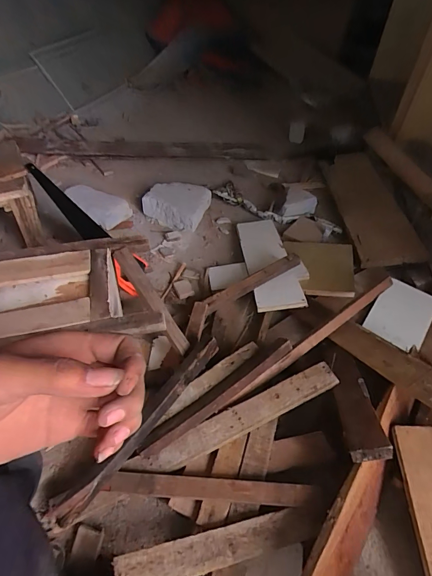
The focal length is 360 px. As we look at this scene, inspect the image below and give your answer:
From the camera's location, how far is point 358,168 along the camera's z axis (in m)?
1.377

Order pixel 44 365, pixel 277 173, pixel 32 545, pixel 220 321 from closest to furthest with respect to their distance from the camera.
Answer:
pixel 44 365
pixel 32 545
pixel 220 321
pixel 277 173

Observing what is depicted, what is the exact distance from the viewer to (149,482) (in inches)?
23.29

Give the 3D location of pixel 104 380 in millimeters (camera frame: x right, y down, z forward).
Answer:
(-59, 49, 190)

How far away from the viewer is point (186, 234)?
1137 mm

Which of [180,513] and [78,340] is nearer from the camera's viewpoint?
[78,340]

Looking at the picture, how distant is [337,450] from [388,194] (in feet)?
2.903

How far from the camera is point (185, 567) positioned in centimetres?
51.3

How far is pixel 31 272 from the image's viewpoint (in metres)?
0.691

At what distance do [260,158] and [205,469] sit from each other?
4.243 ft

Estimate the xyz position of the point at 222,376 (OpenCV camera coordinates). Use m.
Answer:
(0.014, 0.181, 0.738)

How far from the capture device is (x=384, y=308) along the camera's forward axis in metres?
0.898

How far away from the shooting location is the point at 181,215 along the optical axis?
1.136 m

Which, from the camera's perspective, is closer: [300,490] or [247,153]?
[300,490]

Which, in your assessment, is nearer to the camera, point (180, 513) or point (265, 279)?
point (180, 513)

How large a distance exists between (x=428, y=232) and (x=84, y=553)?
3.949ft

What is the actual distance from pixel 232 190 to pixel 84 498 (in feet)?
3.394

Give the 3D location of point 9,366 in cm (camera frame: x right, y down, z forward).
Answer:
(-10.5, 4.0, 18.2)

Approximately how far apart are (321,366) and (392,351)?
0.502ft

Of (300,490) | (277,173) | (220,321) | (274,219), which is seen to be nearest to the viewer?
(300,490)

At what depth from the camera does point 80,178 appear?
55.67 inches

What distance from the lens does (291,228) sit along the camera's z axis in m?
1.197

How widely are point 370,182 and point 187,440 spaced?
3.508ft
